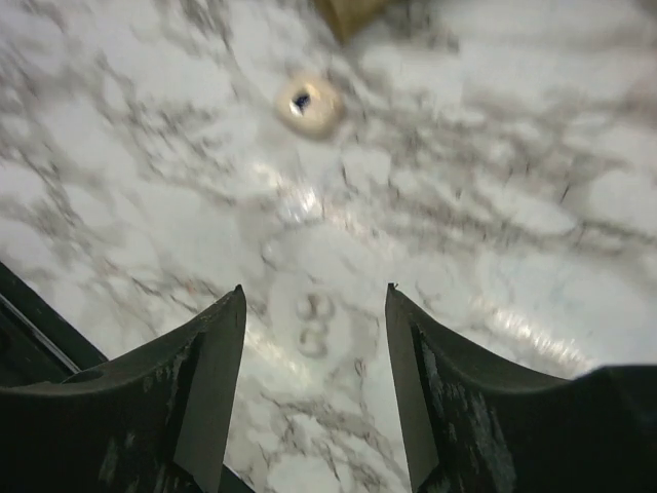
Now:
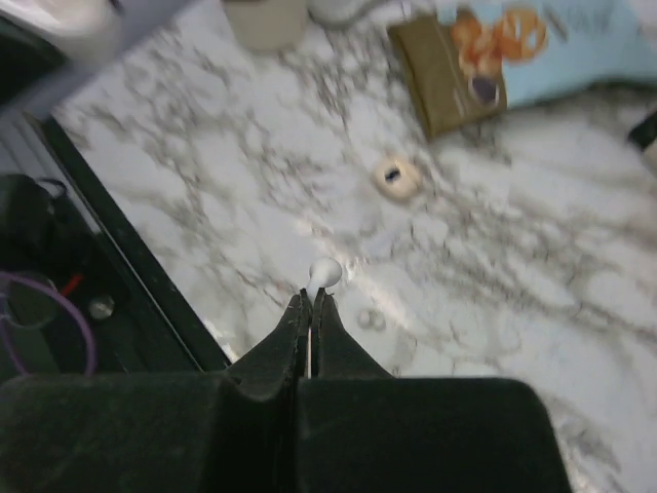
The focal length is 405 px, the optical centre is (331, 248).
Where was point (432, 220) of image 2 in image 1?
[368, 152]
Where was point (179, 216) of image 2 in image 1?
[43, 223]
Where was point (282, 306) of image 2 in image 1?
[198, 312]
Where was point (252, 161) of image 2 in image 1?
[118, 127]
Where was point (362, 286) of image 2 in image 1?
[294, 262]
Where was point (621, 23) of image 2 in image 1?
out of view
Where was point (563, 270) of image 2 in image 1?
[552, 183]
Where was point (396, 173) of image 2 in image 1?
[305, 98]
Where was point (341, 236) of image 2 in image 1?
[254, 202]
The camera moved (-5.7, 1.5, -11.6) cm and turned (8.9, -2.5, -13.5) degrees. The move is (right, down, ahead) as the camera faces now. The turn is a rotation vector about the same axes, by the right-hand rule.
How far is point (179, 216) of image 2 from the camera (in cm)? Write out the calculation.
In image 1: (43, 223)
Lens distortion: small
Without the rotation = (43, 223) rotated by (-8.9, 2.5, 13.5) degrees = (77, 223)
Shift in x = 77 − 179 = -102 px
Pixels from centre = 77 − 331 = -254 px
Depth = (focal length × move right − pixels from centre × move ahead) ÷ shift = (405 × (-5.7) − (-254) × (-11.6)) ÷ (-102) = (-2308.5 − 2946.4) ÷ (-102) = -5254.9 ÷ (-102) = 51.5 cm
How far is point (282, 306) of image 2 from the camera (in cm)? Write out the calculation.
In image 1: (198, 312)
Lens distortion: small
Without the rotation = (198, 312) rotated by (-8.9, 2.5, 13.5) degrees = (195, 345)
Shift in x = 195 − 282 = -87 px
Pixels from centre = 195 − 331 = -136 px
Depth = (focal length × move right − pixels from centre × move ahead) ÷ shift = (405 × (-5.7) − (-136) × (-11.6)) ÷ (-87) = (-2308.5 − 1577.6) ÷ (-87) = -3886.1 ÷ (-87) = 44.7 cm
